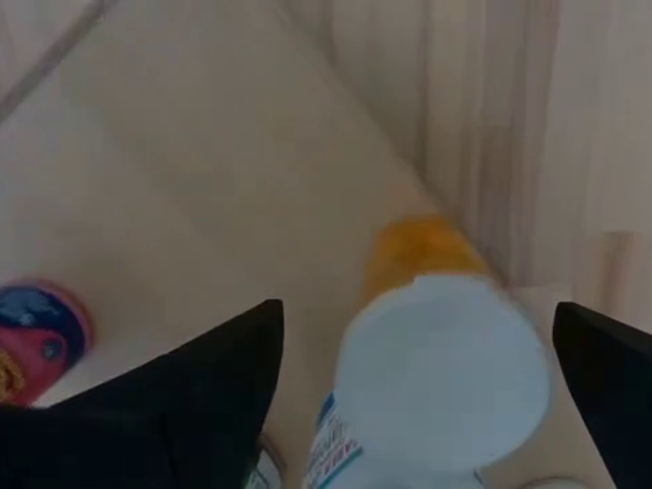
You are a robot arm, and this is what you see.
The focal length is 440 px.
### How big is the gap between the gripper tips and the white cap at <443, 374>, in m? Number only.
0.023

